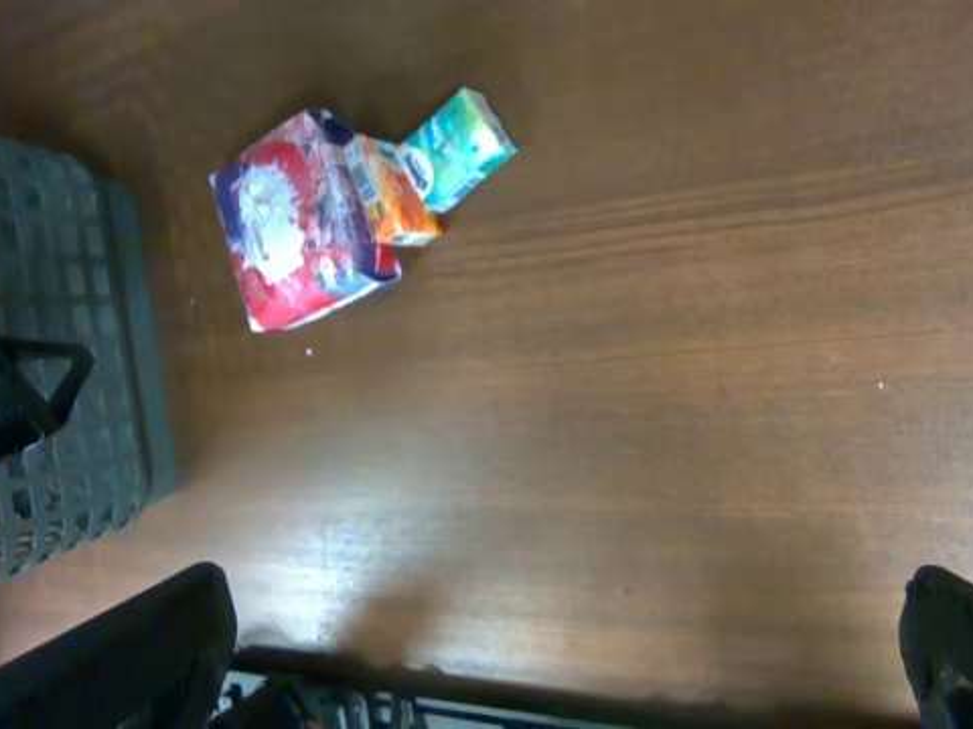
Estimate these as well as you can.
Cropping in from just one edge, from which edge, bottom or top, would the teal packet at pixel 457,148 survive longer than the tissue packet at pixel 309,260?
Bottom
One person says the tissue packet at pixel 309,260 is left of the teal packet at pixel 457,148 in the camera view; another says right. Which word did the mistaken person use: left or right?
Right
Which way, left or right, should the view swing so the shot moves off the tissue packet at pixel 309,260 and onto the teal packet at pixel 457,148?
Right
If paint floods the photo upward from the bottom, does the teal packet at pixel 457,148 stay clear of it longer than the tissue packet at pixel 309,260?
Yes
